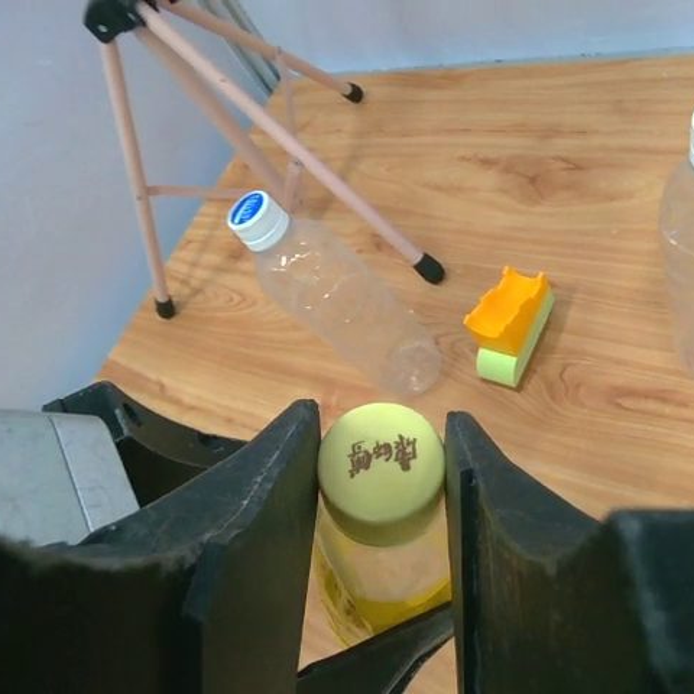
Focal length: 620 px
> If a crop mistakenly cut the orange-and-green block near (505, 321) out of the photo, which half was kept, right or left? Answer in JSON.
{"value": "left"}
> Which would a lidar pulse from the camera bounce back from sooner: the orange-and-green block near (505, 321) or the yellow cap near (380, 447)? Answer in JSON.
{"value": "the yellow cap"}
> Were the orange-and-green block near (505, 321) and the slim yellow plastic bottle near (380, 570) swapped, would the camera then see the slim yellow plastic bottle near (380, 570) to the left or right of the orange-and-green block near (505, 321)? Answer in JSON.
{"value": "right"}
